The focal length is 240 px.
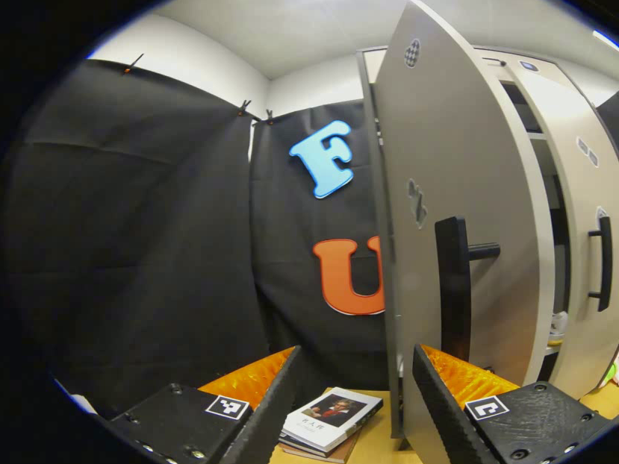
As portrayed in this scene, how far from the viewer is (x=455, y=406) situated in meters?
0.05

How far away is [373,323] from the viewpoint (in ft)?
2.57

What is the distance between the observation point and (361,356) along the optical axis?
78.7 cm

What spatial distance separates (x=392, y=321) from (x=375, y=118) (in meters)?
0.38

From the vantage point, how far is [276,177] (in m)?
0.97

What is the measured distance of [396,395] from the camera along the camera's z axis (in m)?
0.30

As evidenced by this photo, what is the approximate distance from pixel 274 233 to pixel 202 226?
0.29 metres

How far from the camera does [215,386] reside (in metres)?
0.08

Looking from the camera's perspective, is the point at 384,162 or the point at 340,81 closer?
the point at 384,162

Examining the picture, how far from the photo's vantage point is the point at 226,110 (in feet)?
2.75

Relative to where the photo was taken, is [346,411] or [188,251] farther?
[188,251]

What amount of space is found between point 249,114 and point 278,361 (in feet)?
3.69

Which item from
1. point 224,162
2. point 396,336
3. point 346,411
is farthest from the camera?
point 224,162

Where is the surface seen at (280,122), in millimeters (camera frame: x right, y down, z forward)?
(-163, -570, 1001)

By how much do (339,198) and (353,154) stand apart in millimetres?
209

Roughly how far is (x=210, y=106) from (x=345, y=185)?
66.9cm

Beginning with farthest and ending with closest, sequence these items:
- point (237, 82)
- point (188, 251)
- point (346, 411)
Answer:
point (237, 82)
point (188, 251)
point (346, 411)

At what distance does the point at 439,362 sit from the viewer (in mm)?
97

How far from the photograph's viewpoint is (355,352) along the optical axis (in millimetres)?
798

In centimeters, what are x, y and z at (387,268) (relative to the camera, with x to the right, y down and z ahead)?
(11.0, 5.9, 32.2)

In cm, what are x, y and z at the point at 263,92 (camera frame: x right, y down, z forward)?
(-41.4, -115.7, 146.3)

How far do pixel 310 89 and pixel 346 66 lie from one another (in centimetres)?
33.8

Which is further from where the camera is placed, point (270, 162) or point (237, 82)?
point (237, 82)
